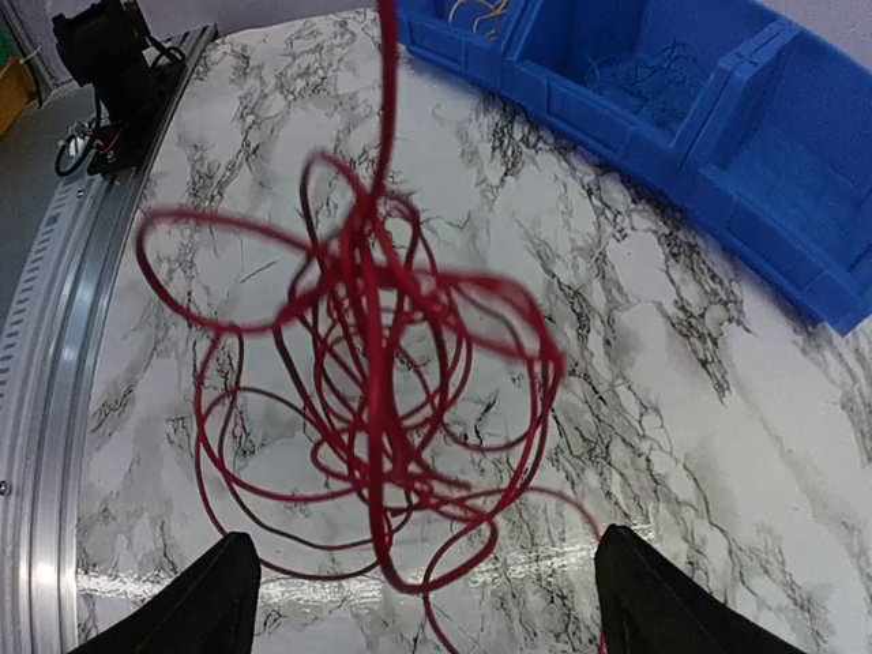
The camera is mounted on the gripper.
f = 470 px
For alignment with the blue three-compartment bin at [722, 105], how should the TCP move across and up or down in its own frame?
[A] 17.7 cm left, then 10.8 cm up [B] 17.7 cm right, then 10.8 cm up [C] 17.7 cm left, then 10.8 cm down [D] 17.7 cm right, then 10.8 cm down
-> [B]
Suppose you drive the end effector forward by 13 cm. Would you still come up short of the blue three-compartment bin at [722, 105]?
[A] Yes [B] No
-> [A]
